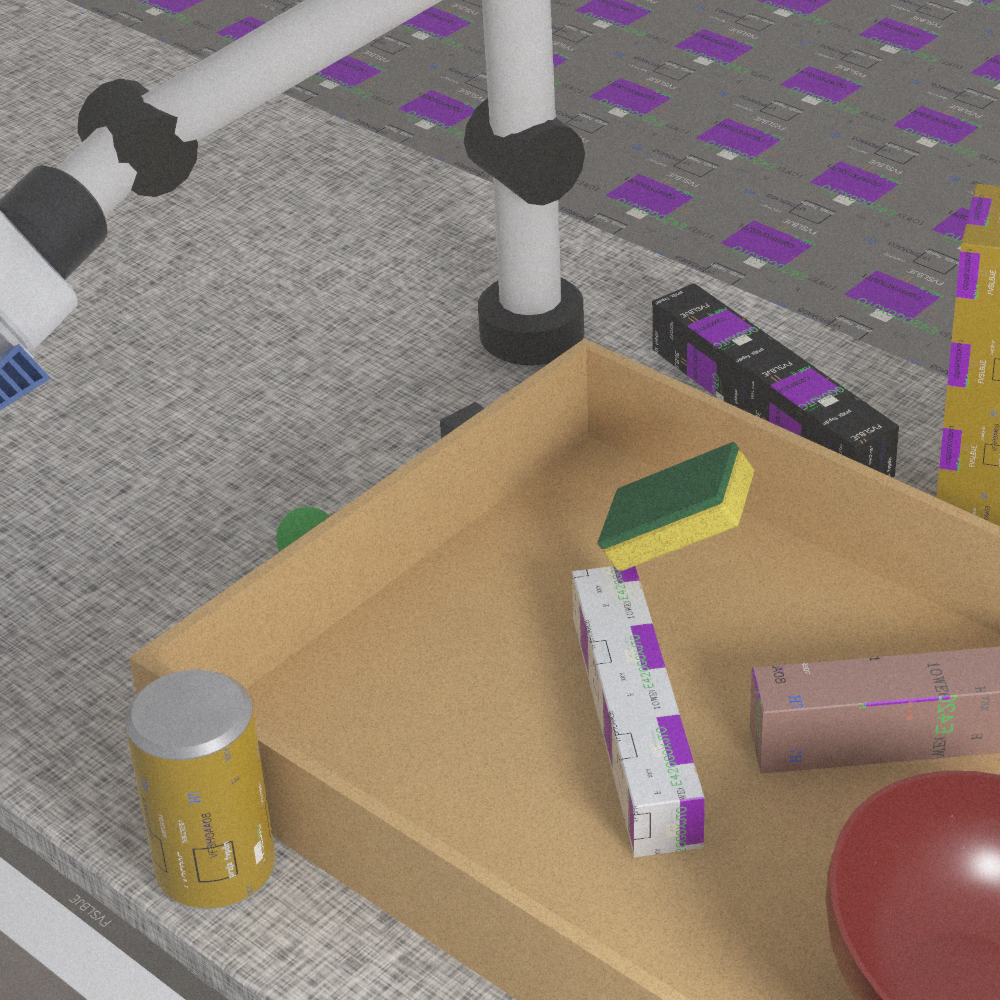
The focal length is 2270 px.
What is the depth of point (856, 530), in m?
1.407
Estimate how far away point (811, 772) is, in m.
1.284
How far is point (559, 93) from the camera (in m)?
3.462
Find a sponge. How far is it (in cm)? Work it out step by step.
Position in the image: (676, 507)
Edge pixels: (599, 538), (751, 477)
Apparent span = sqrt((751 - 599)**2 + (538 - 477)**2) = 164 px
Actual span ~ 9.7 cm
Distance from the camera = focal length * actual span / apparent span = 2270 * 9.7 / 164 = 134.3 cm
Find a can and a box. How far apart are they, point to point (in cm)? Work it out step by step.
Can: pixel (201, 788), depth ~ 116.5 cm
Box: pixel (637, 713), depth ~ 127.0 cm
Gap across the image ~ 23.2 cm
Depth gap = 127.0 - 116.5 = 10.5 cm
Total distance = sqrt(gap across the image**2 + depth gap**2) = sqrt(23.2**2 + 10.5**2) = 25.5 cm
